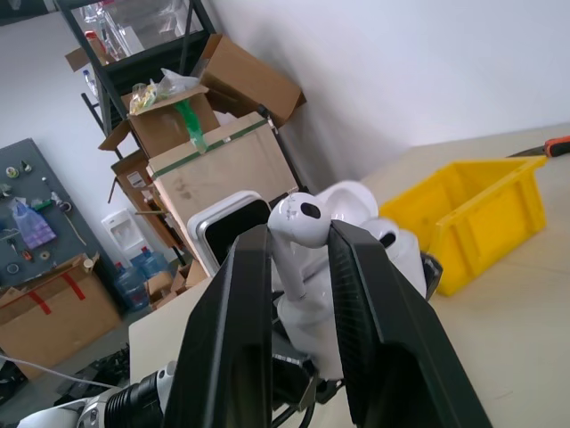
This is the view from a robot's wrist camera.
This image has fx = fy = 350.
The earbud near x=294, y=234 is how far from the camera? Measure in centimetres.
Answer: 9.7 cm.
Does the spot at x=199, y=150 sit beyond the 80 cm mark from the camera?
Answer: Yes.
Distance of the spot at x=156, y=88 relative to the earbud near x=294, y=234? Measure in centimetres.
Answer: 108.3 cm.
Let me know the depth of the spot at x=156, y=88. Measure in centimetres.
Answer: 104.4 cm.
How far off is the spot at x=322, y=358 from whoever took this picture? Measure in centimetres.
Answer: 10.4 cm.
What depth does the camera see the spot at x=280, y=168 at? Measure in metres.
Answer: 1.221 m.
